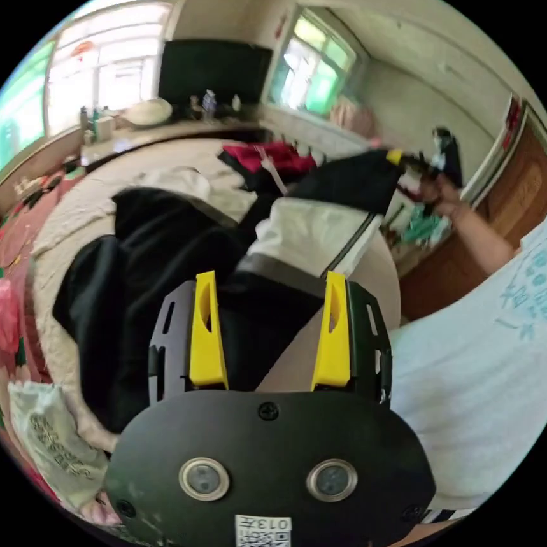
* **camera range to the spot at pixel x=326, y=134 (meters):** 0.986
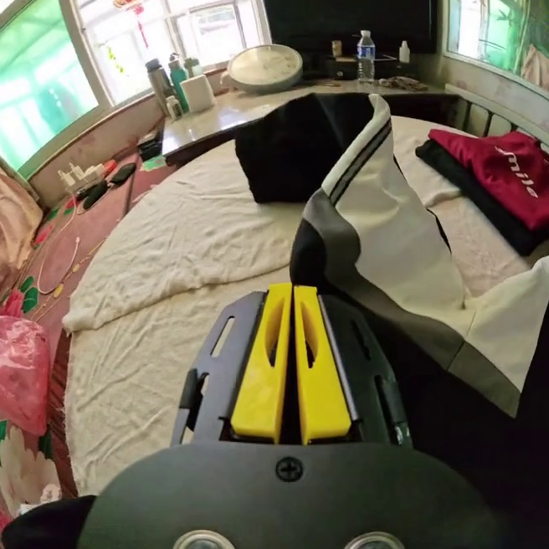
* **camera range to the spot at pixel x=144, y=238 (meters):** 0.407
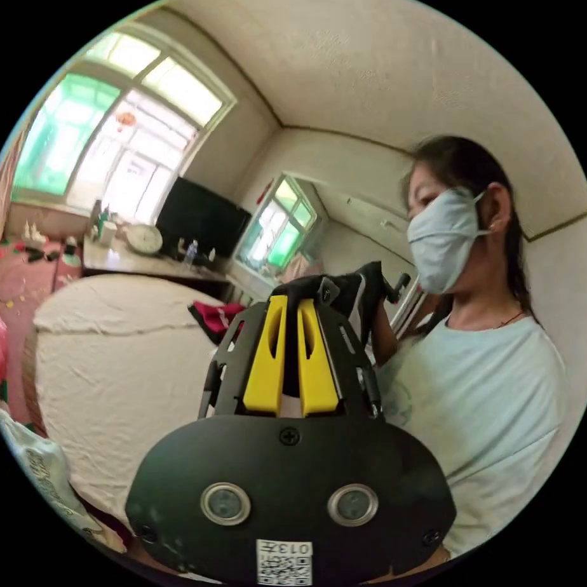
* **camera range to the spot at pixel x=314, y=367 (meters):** 0.075
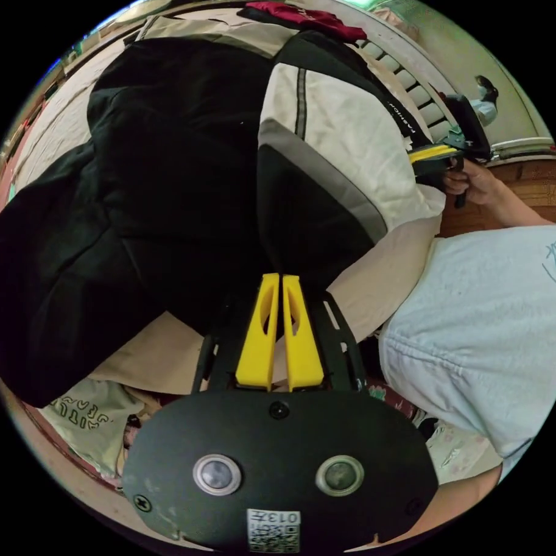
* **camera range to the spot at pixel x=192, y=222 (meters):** 0.112
